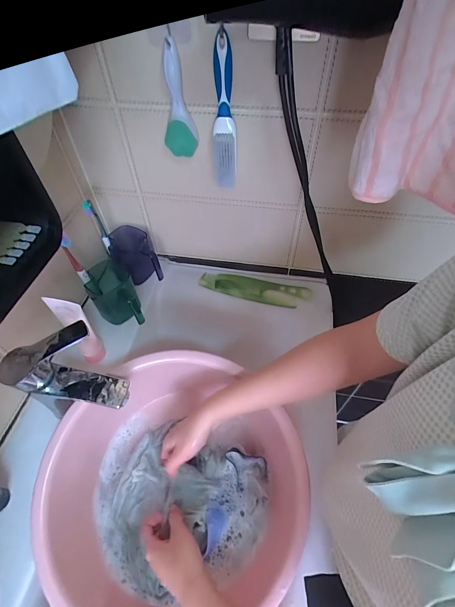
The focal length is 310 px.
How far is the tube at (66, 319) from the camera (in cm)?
49.4
